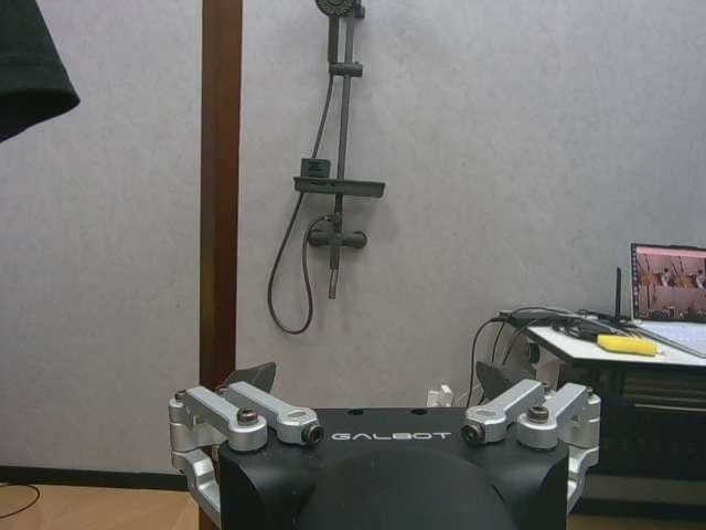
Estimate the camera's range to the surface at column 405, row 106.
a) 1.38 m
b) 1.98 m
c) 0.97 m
a
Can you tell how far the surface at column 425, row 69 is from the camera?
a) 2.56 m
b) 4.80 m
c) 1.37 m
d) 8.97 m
c
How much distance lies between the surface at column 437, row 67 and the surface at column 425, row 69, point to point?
0.04 m.
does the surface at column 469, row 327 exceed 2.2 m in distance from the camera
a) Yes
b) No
b
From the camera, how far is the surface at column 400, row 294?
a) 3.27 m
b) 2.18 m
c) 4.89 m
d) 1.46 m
d
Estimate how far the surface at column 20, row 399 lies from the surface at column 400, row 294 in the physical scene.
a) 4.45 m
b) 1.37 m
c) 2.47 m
b
